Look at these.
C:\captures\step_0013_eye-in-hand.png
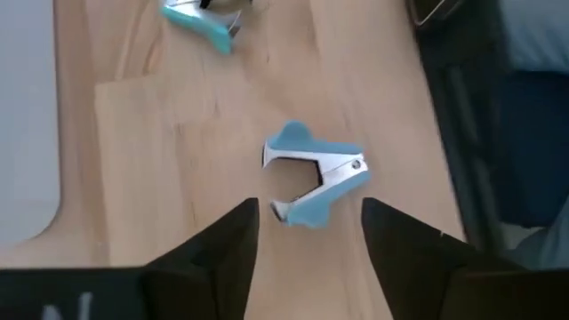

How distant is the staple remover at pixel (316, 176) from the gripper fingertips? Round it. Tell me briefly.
approx 2 in
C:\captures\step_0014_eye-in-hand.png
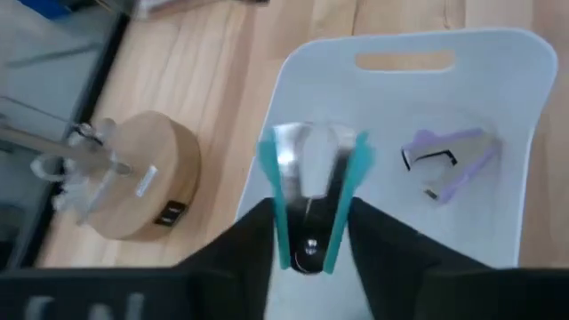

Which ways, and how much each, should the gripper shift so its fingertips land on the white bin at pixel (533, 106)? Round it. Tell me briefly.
4 in to the right, 1 in up and 2 in forward from the fingertips.
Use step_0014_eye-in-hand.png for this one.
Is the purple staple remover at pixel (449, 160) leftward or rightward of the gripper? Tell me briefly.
From what I can see, right.
